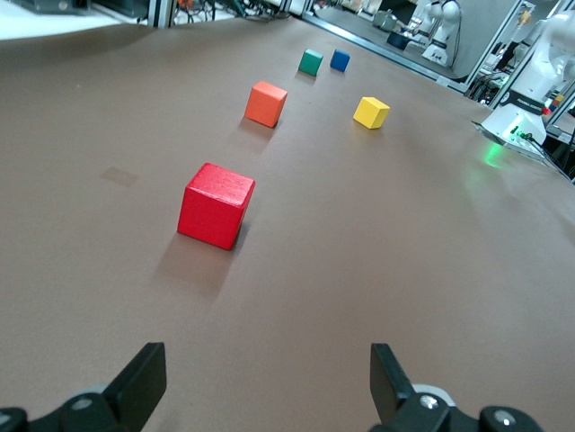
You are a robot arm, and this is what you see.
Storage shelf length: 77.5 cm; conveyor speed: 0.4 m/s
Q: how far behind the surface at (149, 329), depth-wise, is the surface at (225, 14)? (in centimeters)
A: 97.8
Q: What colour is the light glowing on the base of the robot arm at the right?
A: The light is green.
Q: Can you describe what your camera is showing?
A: I see five coloured blocks spread over a brown tabletop, with two dark gripper fingers at the bottom edge and white robot arms in the background.
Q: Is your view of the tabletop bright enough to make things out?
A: Yes, the tabletop is well lit and easy to see.
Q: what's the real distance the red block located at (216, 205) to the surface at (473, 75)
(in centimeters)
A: 256.4
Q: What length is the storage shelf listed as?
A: 77.5 cm
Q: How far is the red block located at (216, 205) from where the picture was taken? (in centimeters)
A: 28.5
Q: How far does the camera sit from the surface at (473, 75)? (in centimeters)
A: 229.3
